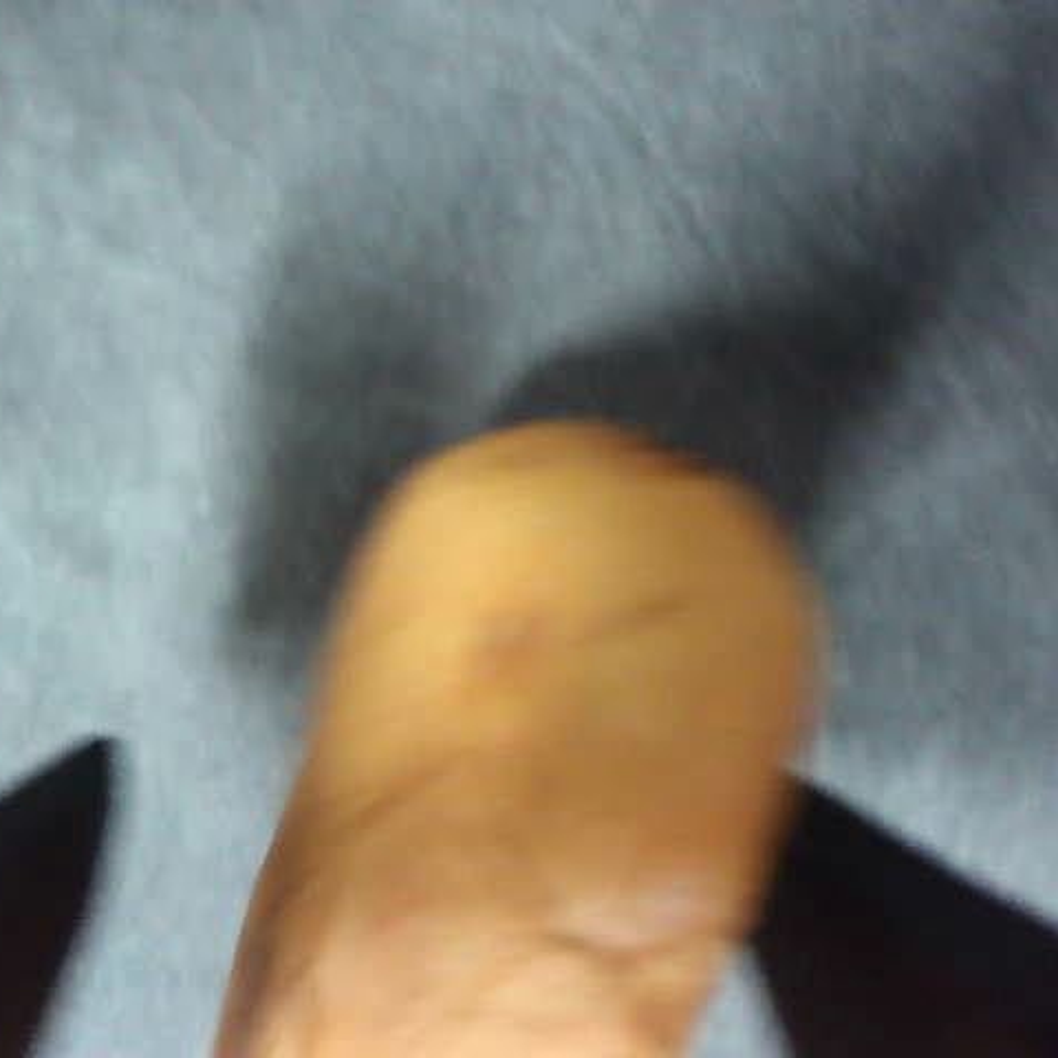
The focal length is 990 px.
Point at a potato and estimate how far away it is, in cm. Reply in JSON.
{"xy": [530, 836], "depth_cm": 9.1}
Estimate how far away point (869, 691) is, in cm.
12.5
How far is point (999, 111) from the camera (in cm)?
10.4
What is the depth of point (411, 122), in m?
0.116
